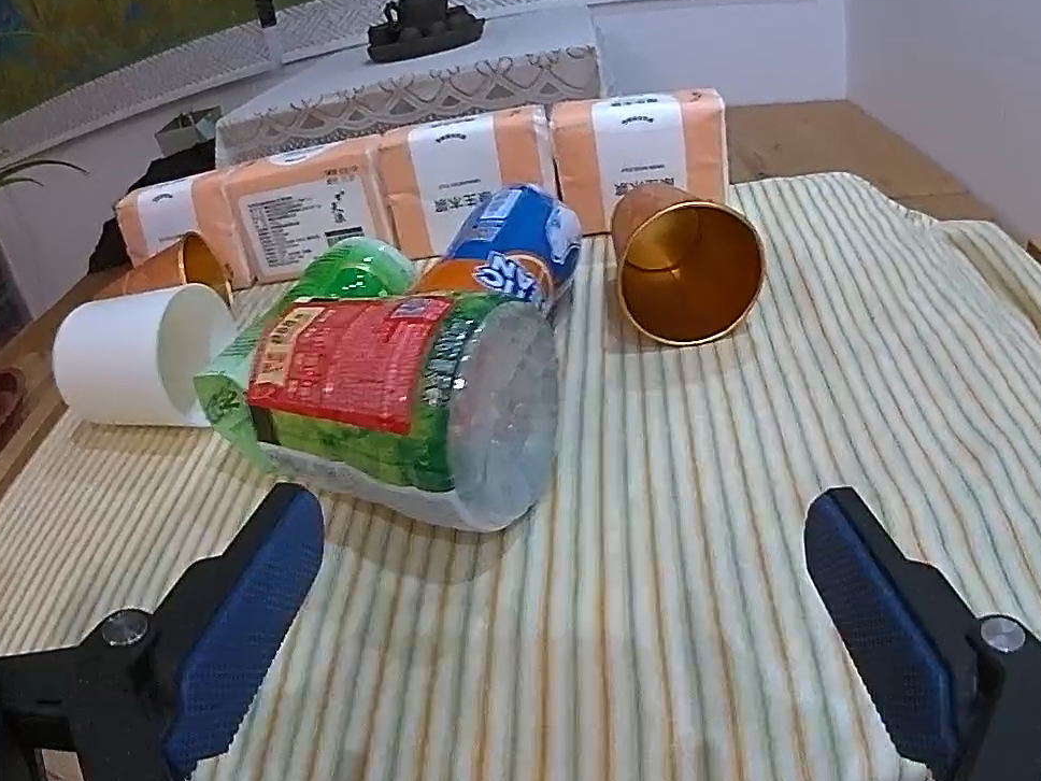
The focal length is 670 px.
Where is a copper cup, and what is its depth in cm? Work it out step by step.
Pixel: (693, 268)
Endpoints: (618, 264), (764, 264)
Apparent span = 764 - 618 = 146 px
True span ≈ 7.8 cm
Distance = focal length × true span / apparent span = 670 × 7.8 / 146 = 35.8 cm
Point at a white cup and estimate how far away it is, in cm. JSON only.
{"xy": [125, 360], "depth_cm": 27.8}
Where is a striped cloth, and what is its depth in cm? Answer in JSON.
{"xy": [614, 685], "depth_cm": 18.0}
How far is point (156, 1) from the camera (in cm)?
155.0
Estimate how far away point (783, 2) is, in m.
1.607
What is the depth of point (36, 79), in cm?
163.9
